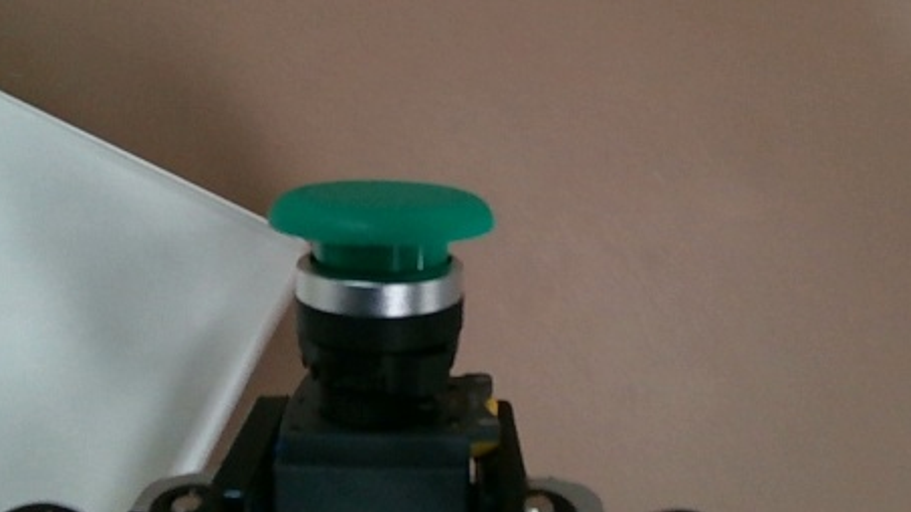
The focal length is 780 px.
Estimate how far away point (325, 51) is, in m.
0.39
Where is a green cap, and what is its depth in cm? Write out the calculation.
Location: (367, 228)
Endpoints: (277, 229), (490, 229)
Apparent span = 490 - 277 = 213 px
Physical span ≈ 3.7 cm
Depth = focal length · physical span / apparent span = 780 · 3.7 / 213 = 13.5 cm
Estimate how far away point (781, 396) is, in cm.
39.0
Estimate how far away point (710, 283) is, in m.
0.39
